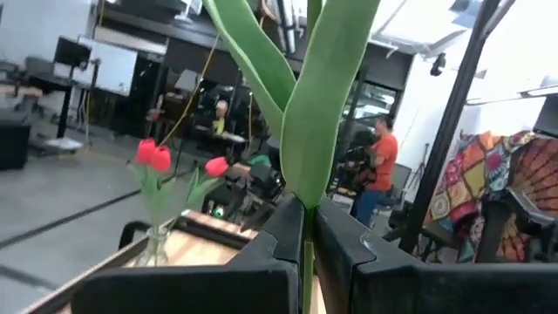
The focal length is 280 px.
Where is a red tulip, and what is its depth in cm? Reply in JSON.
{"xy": [146, 147], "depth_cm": 52.8}
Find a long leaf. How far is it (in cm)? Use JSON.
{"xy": [320, 68], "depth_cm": 8.8}
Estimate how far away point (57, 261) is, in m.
1.858
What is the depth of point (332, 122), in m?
0.092
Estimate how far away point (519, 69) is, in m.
3.129
